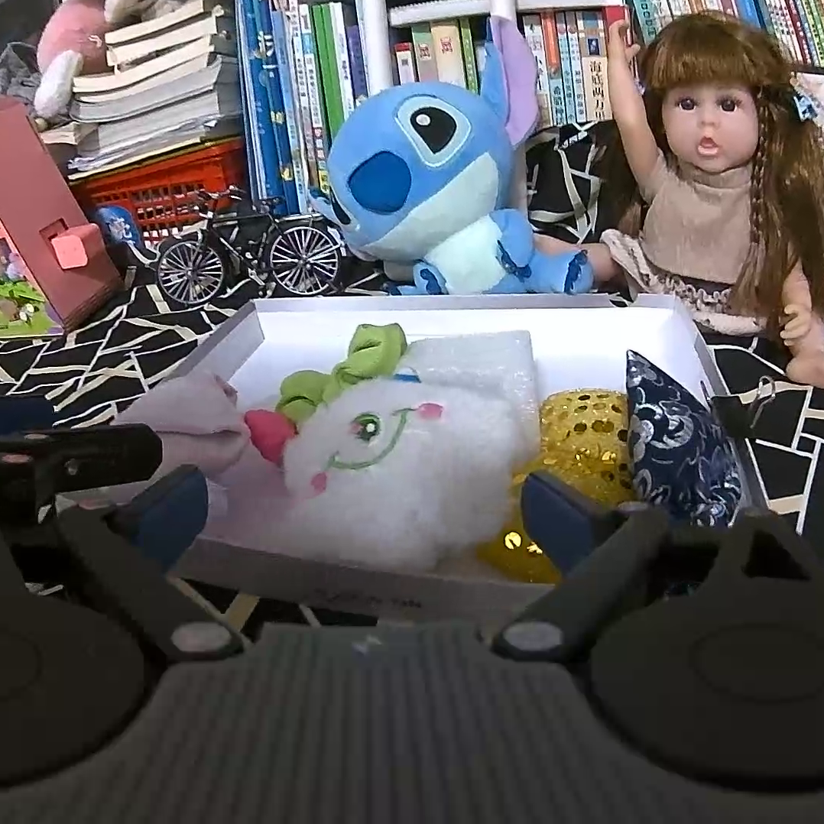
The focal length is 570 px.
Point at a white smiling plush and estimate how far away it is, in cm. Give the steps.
Position in the image: (399, 472)
Endpoints: (373, 566), (397, 380)
Span in pixels = √((397 - 373)² + (566 - 380)²) = 188 px
True span ≈ 7.0 cm
Distance from the camera = focal length · true span / span in pixels = 570 · 7.0 / 188 = 21.2 cm
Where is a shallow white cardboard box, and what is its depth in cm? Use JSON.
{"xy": [582, 337], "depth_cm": 34.7}
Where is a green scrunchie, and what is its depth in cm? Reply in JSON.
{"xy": [377, 348], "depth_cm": 26.3}
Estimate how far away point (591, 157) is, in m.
0.42
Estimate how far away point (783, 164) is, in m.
0.28
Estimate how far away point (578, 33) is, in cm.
41.0
